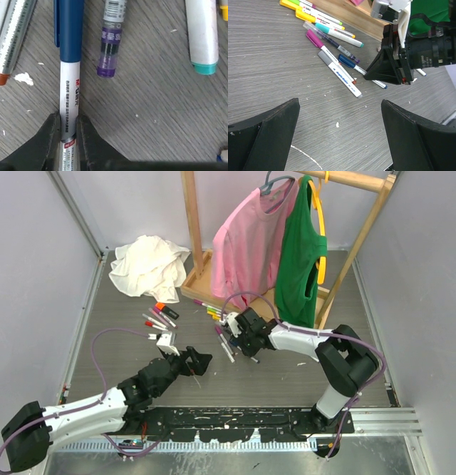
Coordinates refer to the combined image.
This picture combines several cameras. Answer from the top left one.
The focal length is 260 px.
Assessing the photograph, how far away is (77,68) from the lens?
12.9cm

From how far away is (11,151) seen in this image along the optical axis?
152mm

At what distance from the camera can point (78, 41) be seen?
0.123 meters

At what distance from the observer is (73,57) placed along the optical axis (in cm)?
12.5

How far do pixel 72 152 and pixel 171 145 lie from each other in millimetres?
62

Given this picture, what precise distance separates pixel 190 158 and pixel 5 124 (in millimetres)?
117

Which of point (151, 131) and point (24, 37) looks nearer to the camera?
point (24, 37)

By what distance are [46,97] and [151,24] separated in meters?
0.068

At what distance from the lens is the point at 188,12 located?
0.132 m

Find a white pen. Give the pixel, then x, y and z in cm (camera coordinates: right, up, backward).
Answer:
(68, 93), at (-2.3, -0.4, -13.2)

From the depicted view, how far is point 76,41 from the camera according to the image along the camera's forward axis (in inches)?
4.80

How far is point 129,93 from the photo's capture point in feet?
0.489

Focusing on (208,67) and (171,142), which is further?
(171,142)

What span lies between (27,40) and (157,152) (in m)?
0.104

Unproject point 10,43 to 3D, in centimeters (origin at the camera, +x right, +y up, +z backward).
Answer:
(-5.0, 2.1, -11.9)

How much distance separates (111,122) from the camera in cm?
15.4

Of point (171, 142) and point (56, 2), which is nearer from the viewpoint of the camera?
point (56, 2)

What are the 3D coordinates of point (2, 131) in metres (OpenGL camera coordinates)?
(-0.066, -0.028, -0.146)
